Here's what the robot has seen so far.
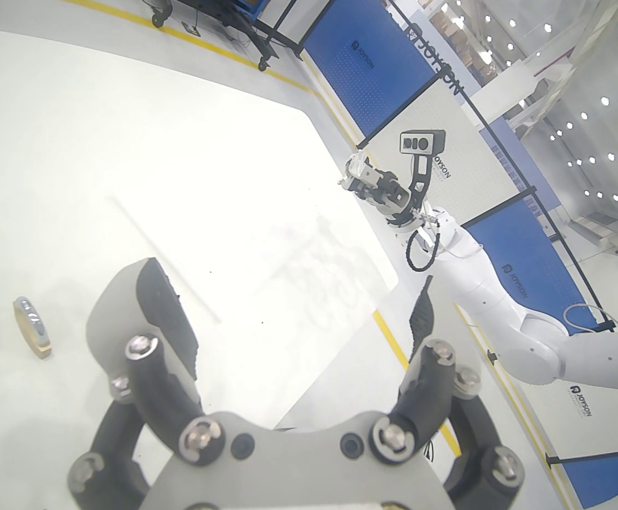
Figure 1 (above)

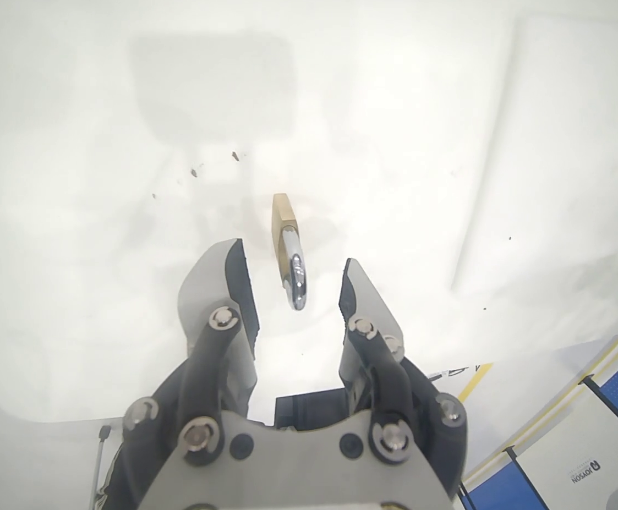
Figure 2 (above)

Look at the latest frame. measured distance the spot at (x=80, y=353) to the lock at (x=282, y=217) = 19.5cm
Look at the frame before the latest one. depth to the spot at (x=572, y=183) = 432.3cm
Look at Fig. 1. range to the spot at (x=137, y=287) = 8.2cm
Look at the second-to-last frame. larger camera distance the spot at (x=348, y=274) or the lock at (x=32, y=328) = The spot at (x=348, y=274)
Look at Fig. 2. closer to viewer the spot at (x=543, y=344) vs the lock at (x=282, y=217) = The lock at (x=282, y=217)
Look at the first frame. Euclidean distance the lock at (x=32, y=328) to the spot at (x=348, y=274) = 50.6cm
